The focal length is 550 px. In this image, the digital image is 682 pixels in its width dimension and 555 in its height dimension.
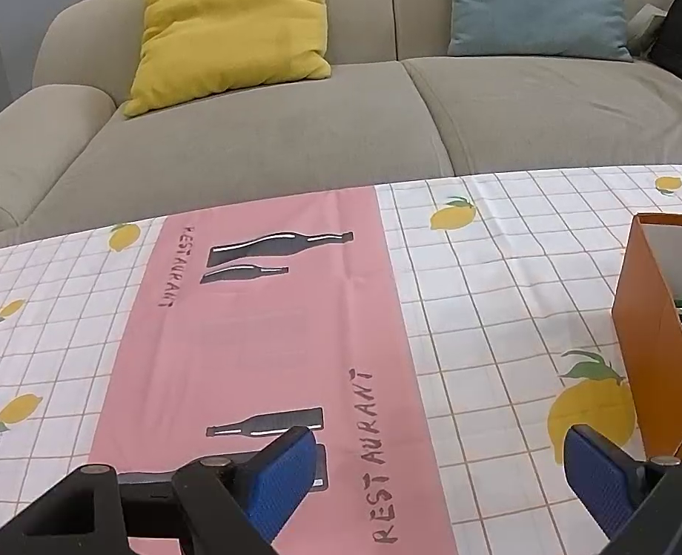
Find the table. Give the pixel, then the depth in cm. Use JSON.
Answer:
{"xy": [497, 283], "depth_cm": 54.6}

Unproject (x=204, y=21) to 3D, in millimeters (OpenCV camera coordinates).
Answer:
(-325, -569, 1124)

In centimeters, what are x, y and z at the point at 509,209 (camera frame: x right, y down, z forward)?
(20.7, -8.6, 65.8)

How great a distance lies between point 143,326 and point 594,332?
0.455 m

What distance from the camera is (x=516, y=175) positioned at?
2.409 feet

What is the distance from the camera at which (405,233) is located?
0.641m

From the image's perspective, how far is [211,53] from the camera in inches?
42.82

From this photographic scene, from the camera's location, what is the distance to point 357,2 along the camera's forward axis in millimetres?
1254

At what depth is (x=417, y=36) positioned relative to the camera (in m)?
1.285

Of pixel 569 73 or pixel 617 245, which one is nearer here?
pixel 617 245

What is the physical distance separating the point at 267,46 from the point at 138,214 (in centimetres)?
51.0

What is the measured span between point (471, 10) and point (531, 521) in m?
1.160

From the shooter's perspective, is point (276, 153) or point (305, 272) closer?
point (305, 272)

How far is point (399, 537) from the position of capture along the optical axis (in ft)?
1.130

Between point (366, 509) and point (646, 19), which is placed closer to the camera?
point (366, 509)

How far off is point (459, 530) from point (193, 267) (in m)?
0.427

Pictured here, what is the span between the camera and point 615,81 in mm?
989

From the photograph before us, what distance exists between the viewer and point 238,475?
101mm
